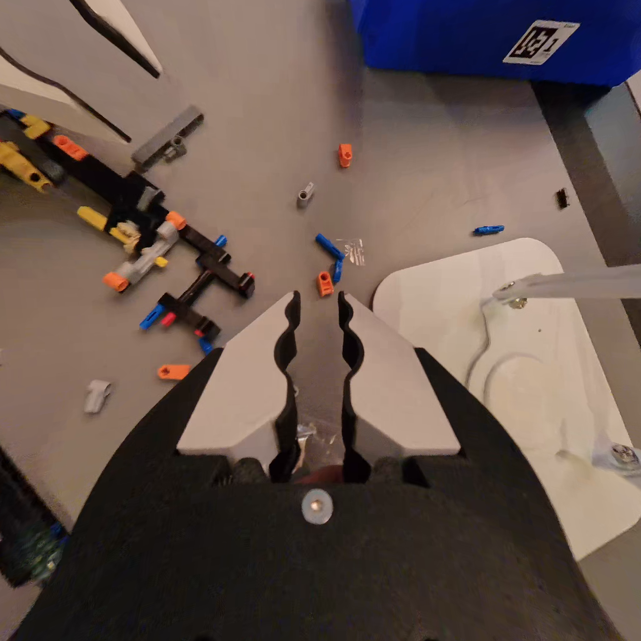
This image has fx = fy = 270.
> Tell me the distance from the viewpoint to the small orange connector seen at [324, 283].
18.0 cm
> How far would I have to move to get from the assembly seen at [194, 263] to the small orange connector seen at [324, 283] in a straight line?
8.4 cm
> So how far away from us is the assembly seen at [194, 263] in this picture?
17.1 cm
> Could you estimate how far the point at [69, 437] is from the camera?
14.6 cm
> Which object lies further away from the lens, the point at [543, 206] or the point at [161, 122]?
The point at [543, 206]
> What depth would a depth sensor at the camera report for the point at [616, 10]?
19.1 cm
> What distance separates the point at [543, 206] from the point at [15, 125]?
37.8 cm
